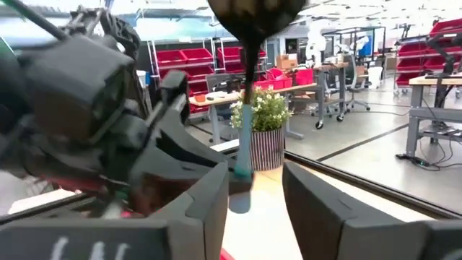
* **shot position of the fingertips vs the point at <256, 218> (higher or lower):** higher
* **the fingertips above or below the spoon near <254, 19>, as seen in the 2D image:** below
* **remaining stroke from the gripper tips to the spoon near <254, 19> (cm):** 3
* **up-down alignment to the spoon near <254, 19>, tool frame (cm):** 7 up
